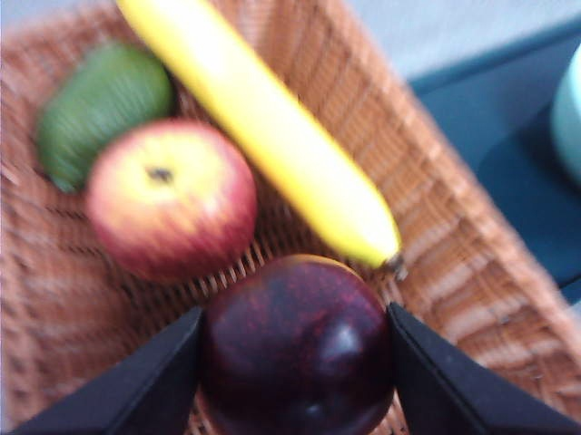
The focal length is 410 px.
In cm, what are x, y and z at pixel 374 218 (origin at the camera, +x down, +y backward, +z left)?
(0.0, -18.9, -3.5)

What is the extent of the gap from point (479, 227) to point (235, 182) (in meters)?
0.103

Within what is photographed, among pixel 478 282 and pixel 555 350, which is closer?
pixel 555 350

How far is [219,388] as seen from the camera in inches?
3.84

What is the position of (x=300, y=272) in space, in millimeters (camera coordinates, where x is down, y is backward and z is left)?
(14, -109, -1)

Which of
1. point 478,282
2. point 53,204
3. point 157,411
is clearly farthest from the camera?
point 53,204

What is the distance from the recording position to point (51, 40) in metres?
0.223

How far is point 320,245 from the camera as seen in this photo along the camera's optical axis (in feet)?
0.737

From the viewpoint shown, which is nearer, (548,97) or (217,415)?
(217,415)

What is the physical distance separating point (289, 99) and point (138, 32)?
80 millimetres

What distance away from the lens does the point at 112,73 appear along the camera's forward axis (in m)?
0.206

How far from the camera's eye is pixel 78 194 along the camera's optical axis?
8.53 inches

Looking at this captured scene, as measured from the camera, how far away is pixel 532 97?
0.273 meters

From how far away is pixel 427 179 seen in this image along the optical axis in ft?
0.618

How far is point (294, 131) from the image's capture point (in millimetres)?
205

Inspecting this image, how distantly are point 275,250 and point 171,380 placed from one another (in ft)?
0.445

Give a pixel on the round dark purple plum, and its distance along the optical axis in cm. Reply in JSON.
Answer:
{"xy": [297, 348], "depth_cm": 9.4}

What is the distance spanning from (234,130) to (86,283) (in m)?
0.100

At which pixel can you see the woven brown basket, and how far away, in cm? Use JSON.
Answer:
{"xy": [472, 273], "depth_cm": 17.6}
